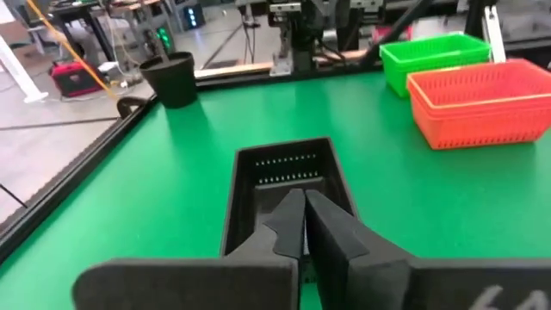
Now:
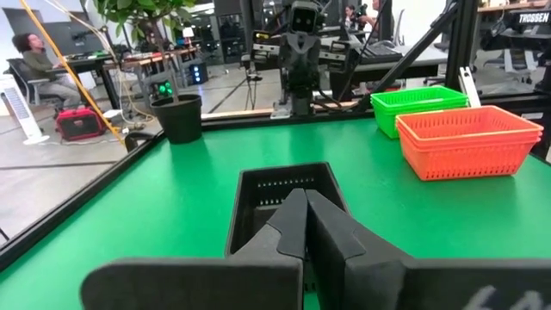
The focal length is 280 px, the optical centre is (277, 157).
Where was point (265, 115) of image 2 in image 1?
[264, 72]
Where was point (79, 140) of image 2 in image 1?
[79, 96]
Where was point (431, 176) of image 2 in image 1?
[444, 145]
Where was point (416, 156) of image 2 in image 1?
[428, 124]
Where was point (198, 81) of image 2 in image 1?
[194, 25]
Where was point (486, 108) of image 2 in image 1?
[512, 63]
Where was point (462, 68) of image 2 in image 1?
[488, 8]
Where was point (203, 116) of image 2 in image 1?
[197, 75]
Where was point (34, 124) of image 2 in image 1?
[29, 81]
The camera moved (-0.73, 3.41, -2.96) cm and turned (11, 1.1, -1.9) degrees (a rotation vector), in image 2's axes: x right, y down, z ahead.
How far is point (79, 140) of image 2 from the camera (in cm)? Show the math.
In image 1: (79, 96)
Lens distortion: small
Without the rotation = (79, 96) rotated by (-11, -1.1, 1.9) degrees = (77, 144)
Disparity in y = 144 − 140 = 4 px, too small to triangulate
Depth by eye ≈ 358.5 cm
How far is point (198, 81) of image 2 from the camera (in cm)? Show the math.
In image 1: (194, 25)
Lens distortion: small
Without the rotation = (194, 25) rotated by (-11, -1.1, 1.9) degrees = (197, 83)
Disparity in y = 83 − 81 = 2 px, too small to triangulate
Depth by eye ≈ 481.9 cm
